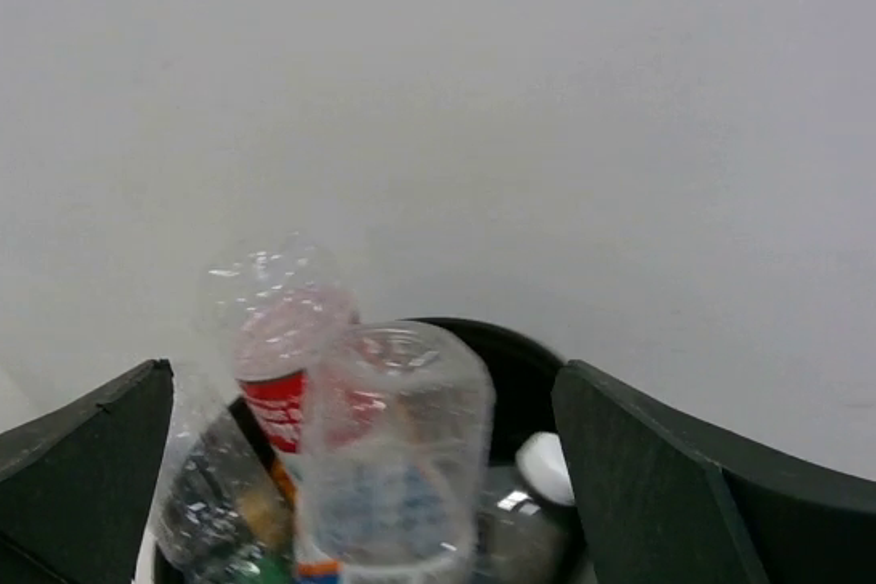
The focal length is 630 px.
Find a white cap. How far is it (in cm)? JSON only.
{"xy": [539, 459], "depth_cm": 28.6}
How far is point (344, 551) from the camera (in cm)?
23.5
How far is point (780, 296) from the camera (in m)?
0.385
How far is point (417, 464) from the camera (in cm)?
24.2
